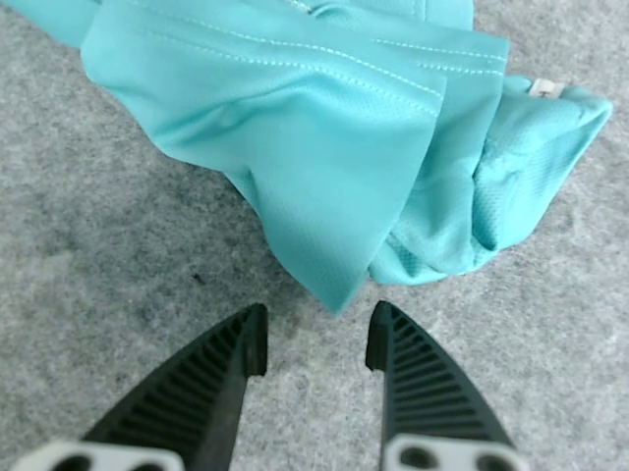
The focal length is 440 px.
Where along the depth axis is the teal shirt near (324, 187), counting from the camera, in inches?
Somewhere near 5.1 inches.
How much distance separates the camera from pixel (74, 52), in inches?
Roughly 6.4 inches from the viewpoint.
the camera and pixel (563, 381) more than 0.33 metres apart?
nope
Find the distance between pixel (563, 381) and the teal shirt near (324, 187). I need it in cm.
Around 11.2 centimetres.
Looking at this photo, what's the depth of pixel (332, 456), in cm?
The camera is 14.4 centimetres from pixel (332, 456).
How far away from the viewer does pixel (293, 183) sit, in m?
0.131 metres.
